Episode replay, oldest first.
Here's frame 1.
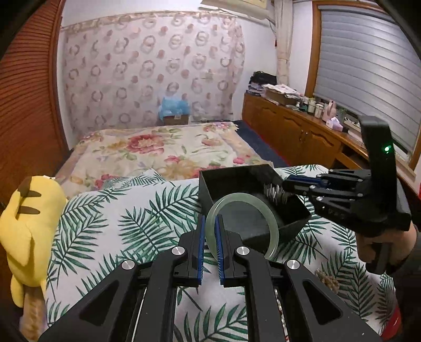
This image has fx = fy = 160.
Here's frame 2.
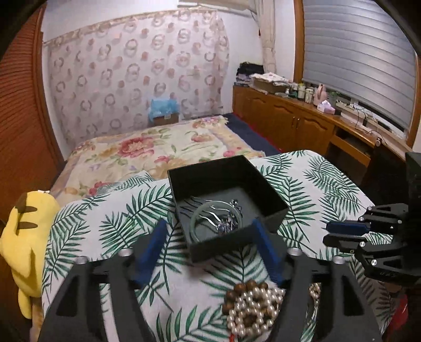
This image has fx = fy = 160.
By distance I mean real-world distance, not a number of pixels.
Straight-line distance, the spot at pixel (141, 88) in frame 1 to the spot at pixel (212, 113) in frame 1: 0.97 m.
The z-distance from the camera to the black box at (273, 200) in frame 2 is 0.20 m.
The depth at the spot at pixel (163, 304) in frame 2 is 0.14 m.
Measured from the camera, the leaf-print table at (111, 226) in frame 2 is 0.21 m away.
